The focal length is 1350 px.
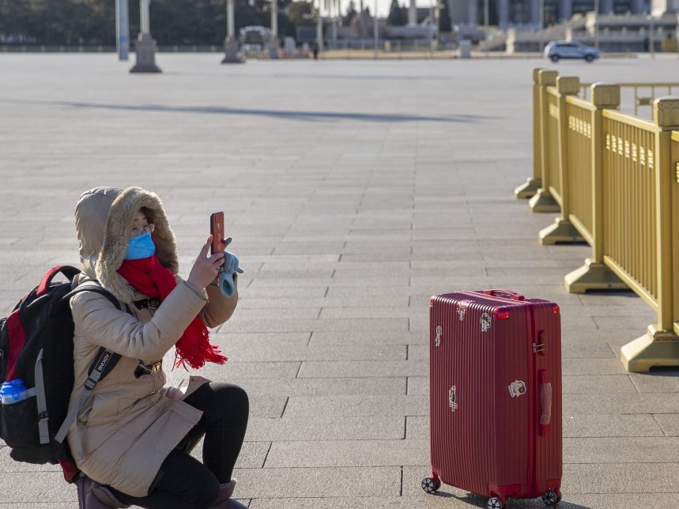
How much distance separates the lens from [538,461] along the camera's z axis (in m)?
4.47

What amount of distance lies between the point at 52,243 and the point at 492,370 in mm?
6763

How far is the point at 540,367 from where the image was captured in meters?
4.41

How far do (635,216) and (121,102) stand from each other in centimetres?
2633

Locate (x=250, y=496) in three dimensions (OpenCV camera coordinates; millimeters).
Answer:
(-310, 845, 4753)

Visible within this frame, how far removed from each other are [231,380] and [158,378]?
81.6 inches

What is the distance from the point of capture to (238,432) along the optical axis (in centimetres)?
439

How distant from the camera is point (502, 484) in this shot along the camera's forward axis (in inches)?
175

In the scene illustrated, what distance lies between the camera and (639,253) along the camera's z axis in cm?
704

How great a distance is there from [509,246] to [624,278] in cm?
260

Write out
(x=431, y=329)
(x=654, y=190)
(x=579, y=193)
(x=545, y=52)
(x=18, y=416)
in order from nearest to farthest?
(x=18, y=416) < (x=431, y=329) < (x=654, y=190) < (x=579, y=193) < (x=545, y=52)

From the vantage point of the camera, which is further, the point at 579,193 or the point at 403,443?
the point at 579,193

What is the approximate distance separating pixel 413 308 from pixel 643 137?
191cm

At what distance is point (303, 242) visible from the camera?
34.7 ft

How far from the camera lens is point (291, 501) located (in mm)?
4688

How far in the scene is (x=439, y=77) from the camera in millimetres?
48499

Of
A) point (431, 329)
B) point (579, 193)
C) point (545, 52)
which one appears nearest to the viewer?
point (431, 329)

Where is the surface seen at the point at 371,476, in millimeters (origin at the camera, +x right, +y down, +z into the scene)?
(119, 807, 4926)

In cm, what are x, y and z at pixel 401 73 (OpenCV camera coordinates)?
(252, -731, 5434)

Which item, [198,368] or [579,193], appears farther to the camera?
[579,193]

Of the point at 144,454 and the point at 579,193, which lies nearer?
the point at 144,454

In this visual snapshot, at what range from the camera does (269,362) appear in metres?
6.75

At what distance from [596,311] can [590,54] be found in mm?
63985
